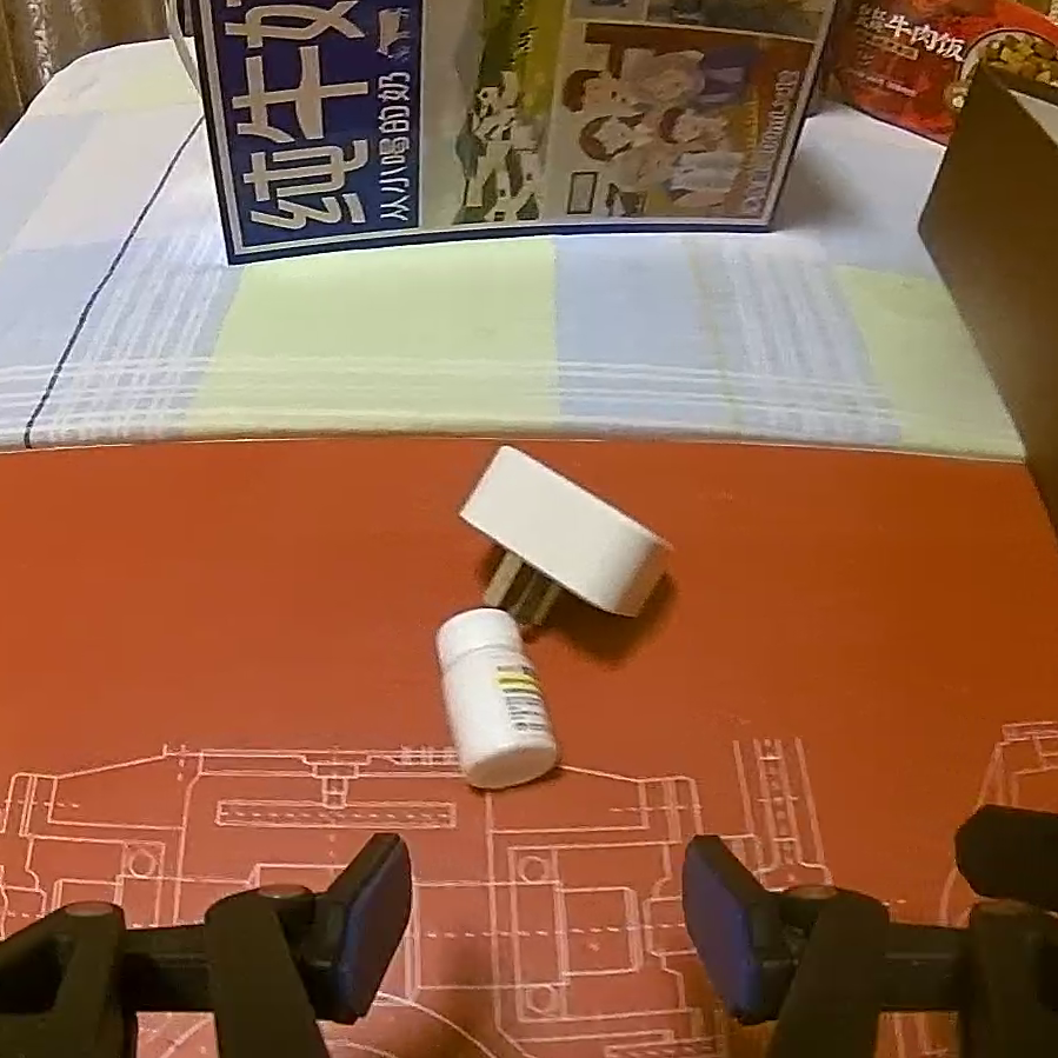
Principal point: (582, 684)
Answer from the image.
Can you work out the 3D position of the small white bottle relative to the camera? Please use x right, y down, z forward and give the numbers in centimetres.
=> (-1.2, 2.6, 23.4)
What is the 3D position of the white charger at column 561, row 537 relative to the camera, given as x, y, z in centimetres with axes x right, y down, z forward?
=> (0.4, -2.9, 25.1)
